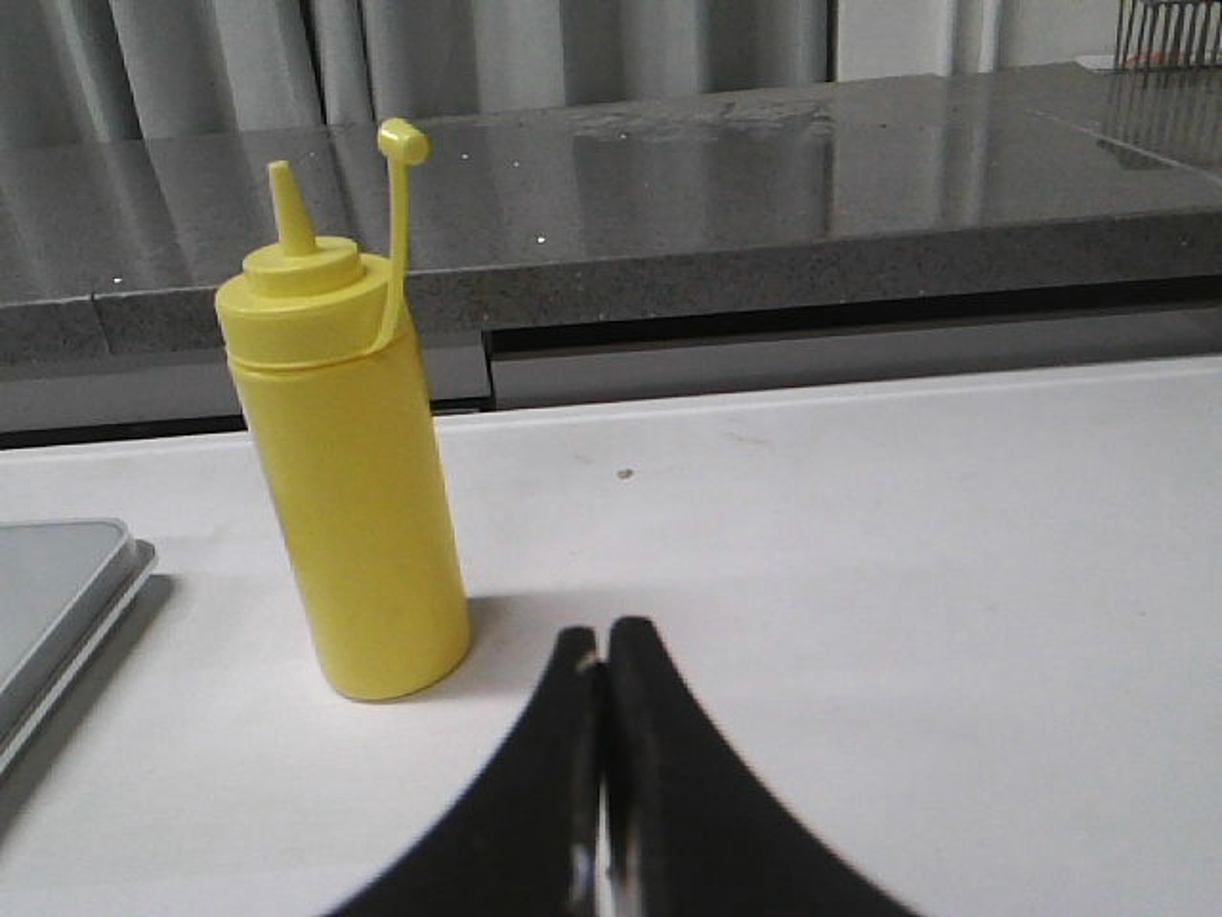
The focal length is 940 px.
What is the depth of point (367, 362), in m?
0.31
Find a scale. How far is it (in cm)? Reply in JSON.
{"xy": [69, 593], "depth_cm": 39.3}
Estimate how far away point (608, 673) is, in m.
0.10
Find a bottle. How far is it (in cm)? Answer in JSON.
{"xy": [350, 486], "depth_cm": 32.5}
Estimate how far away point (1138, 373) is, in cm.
56.7
